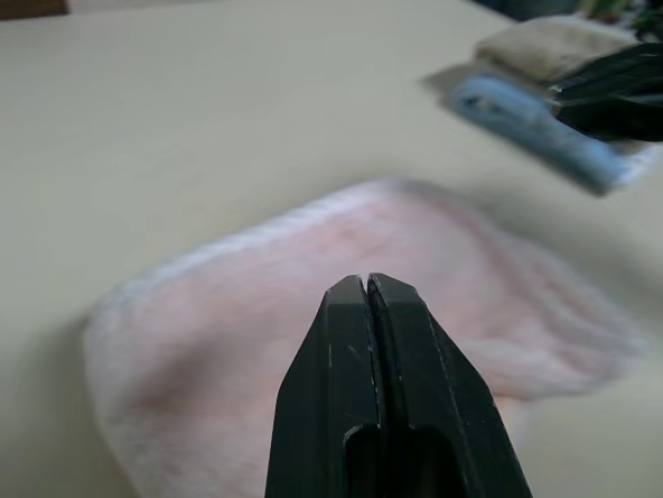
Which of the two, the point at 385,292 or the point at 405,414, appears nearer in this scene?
the point at 405,414

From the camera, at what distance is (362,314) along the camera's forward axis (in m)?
0.076

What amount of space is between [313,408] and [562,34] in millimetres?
472

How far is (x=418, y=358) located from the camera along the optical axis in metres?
0.067

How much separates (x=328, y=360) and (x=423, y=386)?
14mm

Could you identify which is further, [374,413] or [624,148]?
[624,148]

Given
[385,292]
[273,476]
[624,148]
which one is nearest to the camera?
[273,476]

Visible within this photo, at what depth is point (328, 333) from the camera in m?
0.071

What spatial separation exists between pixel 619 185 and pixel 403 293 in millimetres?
380

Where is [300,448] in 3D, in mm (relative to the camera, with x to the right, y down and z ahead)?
(-4, 26, 57)

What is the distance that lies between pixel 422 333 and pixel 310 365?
0.019m

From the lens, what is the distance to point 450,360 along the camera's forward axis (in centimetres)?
6.9

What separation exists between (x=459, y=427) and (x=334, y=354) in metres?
0.020

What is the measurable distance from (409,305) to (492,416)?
2.3 centimetres

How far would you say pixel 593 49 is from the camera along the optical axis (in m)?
0.396

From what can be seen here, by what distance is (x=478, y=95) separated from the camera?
1.261 ft

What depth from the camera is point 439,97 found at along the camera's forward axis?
42.1 centimetres

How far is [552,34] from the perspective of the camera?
1.356ft

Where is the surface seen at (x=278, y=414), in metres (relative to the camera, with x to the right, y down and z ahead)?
(-0.008, 0.024, 0.063)

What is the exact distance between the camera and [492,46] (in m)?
0.382

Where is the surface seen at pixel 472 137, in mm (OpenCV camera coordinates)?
(120, -96, 380)

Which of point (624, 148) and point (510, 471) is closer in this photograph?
point (510, 471)

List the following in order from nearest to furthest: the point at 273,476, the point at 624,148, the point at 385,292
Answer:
the point at 273,476 → the point at 385,292 → the point at 624,148
